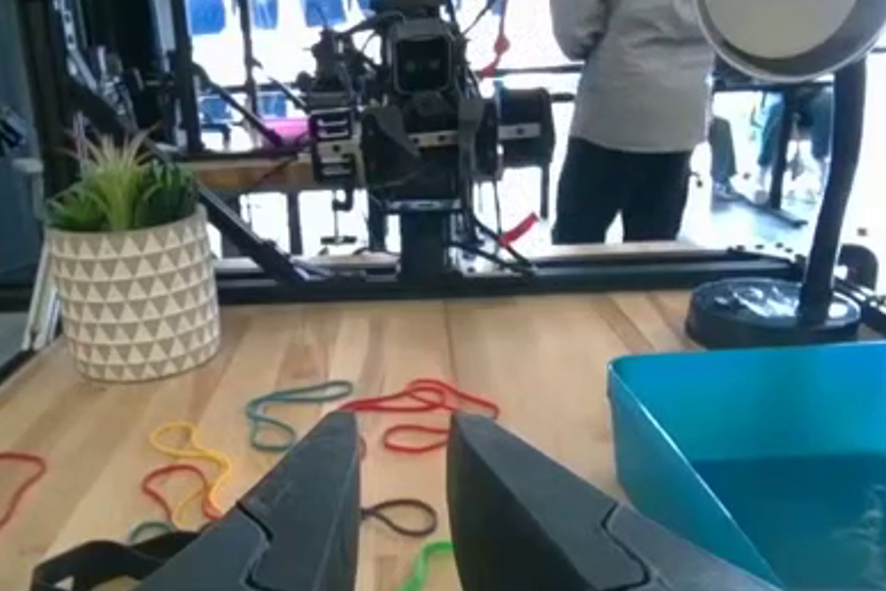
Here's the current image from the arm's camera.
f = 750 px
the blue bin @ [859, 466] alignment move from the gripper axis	28.5cm to the right, 17.0cm down.
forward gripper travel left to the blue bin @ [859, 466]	27.4cm.
